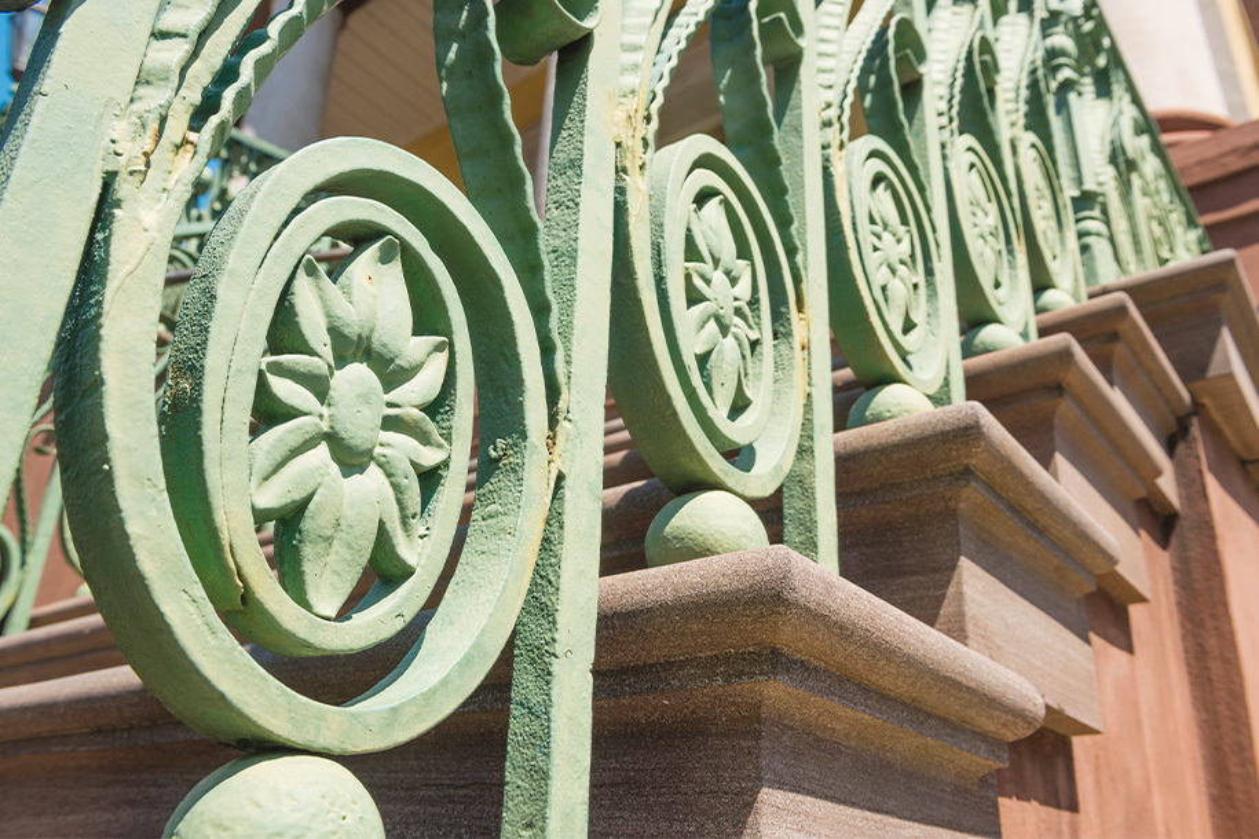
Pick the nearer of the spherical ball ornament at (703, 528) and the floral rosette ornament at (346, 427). The floral rosette ornament is nearer.
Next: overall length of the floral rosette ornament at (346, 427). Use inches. Somewhere around 5.8 inches.
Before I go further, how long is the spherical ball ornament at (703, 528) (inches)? Around 2.3 inches, longest side.
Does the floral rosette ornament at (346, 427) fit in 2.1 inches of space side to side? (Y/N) N.
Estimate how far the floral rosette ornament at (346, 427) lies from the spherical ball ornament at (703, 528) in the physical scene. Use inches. Close to 9.7 inches.
